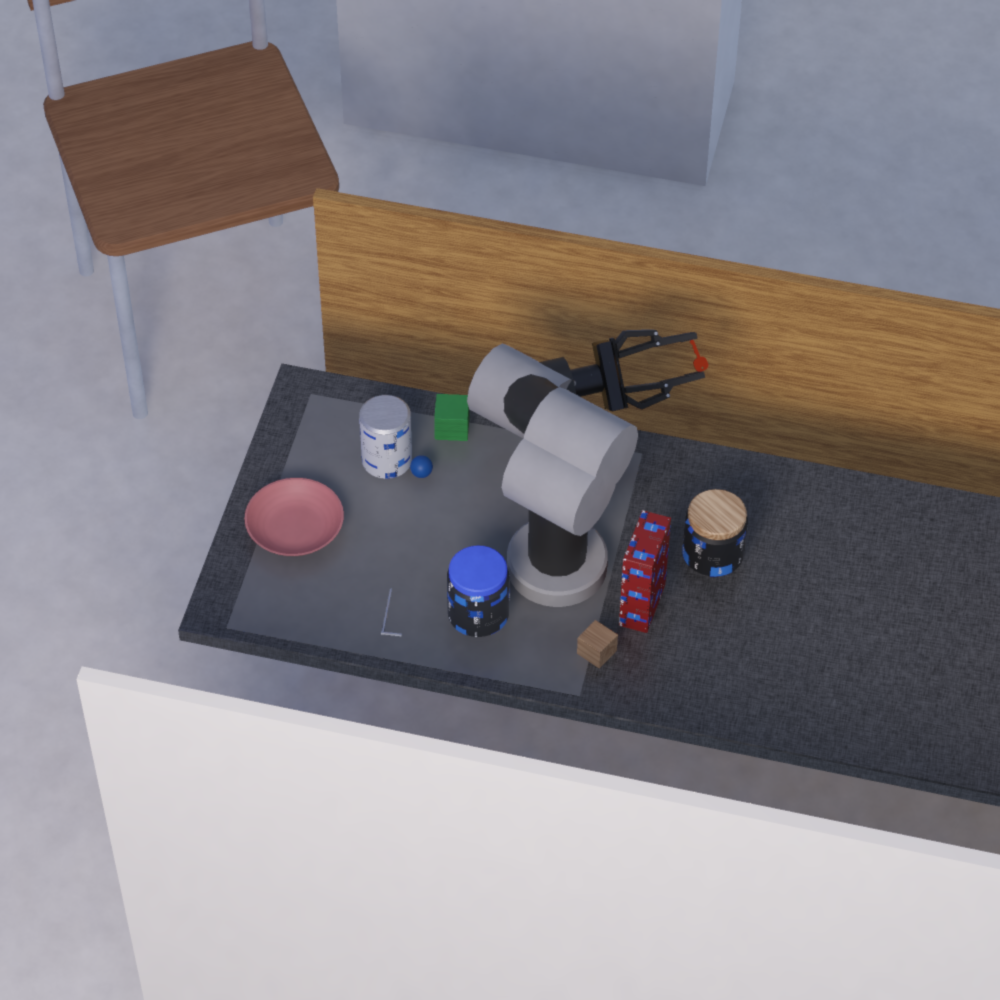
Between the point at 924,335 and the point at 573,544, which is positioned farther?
the point at 924,335

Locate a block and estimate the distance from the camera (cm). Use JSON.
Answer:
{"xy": [597, 644], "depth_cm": 376.0}

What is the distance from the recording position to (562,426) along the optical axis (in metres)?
3.686

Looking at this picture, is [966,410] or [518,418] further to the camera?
[966,410]

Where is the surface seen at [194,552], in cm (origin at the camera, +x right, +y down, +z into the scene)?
(-53.9, 9.3, 480.6)

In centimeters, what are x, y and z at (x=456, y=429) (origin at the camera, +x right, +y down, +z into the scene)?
(-6.4, -10.4, 401.5)

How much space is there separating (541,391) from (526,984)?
82.3 centimetres

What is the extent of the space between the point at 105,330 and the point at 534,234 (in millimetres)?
1282

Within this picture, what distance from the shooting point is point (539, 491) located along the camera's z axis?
3691 millimetres

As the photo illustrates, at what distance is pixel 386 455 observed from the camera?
3943 millimetres

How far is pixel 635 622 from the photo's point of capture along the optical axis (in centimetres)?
381.0

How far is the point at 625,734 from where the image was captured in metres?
4.571

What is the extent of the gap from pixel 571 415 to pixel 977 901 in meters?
0.859

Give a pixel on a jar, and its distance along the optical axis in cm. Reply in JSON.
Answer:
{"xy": [478, 591], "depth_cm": 373.1}

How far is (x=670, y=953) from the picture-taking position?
11.791ft

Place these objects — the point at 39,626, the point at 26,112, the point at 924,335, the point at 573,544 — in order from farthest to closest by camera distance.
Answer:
the point at 26,112 → the point at 39,626 → the point at 924,335 → the point at 573,544

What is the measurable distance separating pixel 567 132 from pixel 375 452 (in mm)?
1574

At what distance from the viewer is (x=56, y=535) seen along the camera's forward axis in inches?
190.11

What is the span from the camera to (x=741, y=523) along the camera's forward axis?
3.817 meters
